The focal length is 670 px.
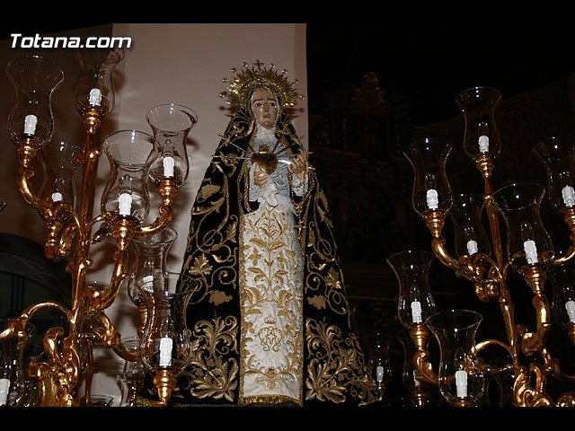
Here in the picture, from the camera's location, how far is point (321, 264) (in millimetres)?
3568

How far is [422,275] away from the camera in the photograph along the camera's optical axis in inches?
118

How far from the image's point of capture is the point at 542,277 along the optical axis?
8.51 ft

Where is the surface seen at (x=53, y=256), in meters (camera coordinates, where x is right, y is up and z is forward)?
(-0.96, -0.17, 2.75)

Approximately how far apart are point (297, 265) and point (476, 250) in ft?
3.03

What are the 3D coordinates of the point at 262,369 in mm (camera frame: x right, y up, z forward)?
(-114, -712, 3084)

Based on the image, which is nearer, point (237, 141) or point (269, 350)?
point (269, 350)

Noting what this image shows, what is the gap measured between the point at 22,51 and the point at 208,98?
4.41 feet

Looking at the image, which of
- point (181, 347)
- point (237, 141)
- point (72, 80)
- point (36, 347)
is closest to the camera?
point (181, 347)

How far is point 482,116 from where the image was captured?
3.11m

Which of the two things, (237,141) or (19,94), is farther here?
(237,141)

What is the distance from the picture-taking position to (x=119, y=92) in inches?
184

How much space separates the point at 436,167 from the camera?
2.98 m

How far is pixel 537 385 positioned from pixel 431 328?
50cm

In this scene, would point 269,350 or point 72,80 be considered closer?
point 269,350

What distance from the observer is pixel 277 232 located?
11.4 feet

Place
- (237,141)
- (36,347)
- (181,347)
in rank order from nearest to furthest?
(181,347)
(36,347)
(237,141)

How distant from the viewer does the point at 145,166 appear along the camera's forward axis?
269 centimetres

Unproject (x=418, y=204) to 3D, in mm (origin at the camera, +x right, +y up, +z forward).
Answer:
(575, 49, 2938)

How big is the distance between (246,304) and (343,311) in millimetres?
541

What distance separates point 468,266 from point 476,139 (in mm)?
610

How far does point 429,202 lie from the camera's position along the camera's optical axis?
9.43ft

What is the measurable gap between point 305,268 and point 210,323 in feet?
1.91
